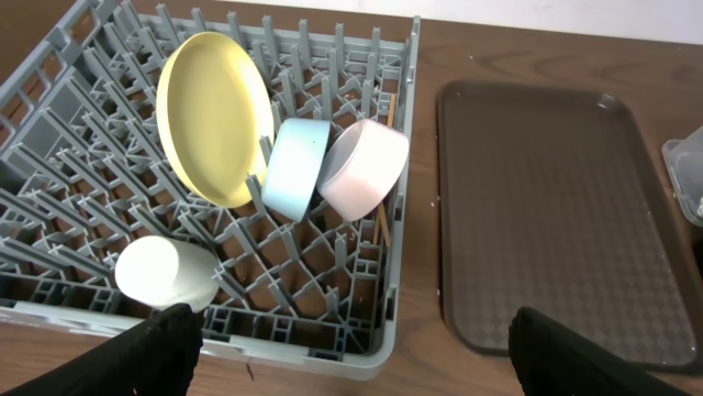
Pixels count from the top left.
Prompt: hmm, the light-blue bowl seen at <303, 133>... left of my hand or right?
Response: left

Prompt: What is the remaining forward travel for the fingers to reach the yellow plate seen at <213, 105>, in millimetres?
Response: 324 millimetres

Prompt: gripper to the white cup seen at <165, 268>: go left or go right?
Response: left

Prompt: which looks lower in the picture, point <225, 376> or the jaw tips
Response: point <225, 376>

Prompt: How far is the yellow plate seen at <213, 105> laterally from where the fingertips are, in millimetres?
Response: 155 millimetres left

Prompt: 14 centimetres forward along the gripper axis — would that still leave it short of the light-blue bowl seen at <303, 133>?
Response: yes

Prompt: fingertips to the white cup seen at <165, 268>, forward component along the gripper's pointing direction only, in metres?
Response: 0.187 metres

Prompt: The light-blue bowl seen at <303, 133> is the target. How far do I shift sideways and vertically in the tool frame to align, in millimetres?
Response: 50 millimetres left and 26 millimetres down

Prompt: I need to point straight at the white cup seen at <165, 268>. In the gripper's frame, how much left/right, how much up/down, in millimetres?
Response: 170 millimetres left and 125 millimetres down

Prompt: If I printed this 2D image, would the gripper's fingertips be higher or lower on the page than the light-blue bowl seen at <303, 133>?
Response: lower

